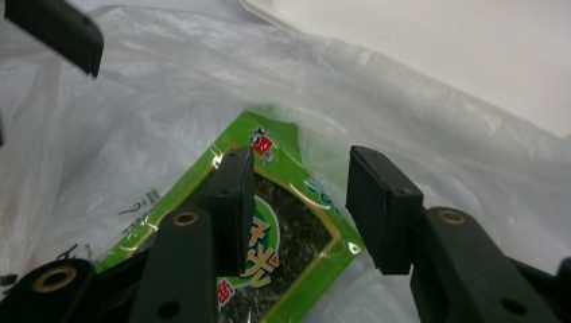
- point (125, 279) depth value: 6.2 centimeters.
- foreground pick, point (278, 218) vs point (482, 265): Point (482, 265).
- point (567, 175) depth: 14.6 centimeters.
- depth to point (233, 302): 14.8 centimeters.
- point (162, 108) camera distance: 23.4 centimeters.
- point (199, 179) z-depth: 17.7 centimeters.
